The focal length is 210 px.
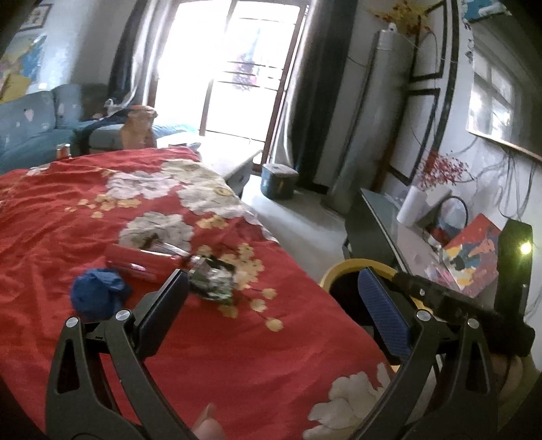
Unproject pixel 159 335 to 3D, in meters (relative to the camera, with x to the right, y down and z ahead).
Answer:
(-0.047, 0.051, 0.068)

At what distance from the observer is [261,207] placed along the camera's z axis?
165.7cm

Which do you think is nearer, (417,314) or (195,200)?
(417,314)

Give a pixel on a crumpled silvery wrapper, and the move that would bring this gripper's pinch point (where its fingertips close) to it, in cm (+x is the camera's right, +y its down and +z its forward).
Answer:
[212,281], offset (-6.1, 3.4, 7.4)

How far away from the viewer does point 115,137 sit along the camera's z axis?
49.88 inches

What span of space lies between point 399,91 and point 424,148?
633mm

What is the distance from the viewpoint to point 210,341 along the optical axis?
0.521 ft

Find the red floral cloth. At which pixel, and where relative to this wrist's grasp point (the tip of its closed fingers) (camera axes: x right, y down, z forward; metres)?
[220, 355], offset (-0.044, 0.088, 0.019)

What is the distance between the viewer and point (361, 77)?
4.970ft

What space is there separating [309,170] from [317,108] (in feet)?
2.066

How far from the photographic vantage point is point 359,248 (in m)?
1.035

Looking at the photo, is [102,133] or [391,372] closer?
[391,372]

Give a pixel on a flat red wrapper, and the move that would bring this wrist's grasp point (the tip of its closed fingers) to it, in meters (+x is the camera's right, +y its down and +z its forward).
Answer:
(142, 262), offset (-0.136, 0.015, 0.056)

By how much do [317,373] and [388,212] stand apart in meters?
1.040

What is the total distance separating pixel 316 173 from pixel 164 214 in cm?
192.4

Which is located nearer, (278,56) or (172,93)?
(278,56)

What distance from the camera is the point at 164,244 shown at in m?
0.239

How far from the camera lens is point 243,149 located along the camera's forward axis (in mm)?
1456

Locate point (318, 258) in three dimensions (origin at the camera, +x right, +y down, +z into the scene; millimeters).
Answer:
(293, 266, 1248)

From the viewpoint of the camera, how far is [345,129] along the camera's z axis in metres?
1.800

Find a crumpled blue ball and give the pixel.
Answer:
(98,294)
